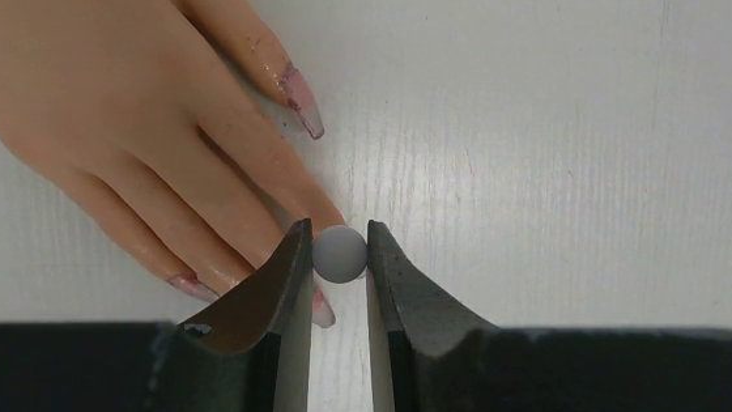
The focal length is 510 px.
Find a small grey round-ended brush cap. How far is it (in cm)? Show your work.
Position in the image: (339, 250)
Endpoints: (339, 226), (339, 283)
Apparent size = 283 − 226 = 57 px
Real size ≈ 1.4 cm
Distance from the camera = focal length × real size / apparent size = 510 × 1.4 / 57 = 12.5 cm
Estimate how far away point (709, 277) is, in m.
0.224
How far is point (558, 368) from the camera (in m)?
0.033
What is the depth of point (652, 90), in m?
0.211
